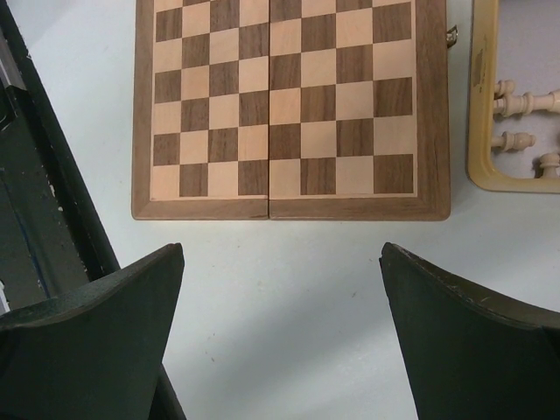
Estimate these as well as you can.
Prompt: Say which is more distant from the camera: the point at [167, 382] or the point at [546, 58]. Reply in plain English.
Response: It's the point at [167, 382].

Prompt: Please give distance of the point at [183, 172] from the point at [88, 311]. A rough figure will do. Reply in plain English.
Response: About 25 cm.

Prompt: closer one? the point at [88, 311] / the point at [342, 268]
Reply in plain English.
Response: The point at [88, 311] sits closer.

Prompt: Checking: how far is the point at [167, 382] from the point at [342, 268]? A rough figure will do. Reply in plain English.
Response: Best guess: 22 cm.

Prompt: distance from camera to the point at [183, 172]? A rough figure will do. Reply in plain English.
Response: About 32 cm.

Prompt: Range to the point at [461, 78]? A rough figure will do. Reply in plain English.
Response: Roughly 28 cm.

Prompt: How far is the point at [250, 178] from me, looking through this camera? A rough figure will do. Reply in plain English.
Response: I'd say 30 cm.

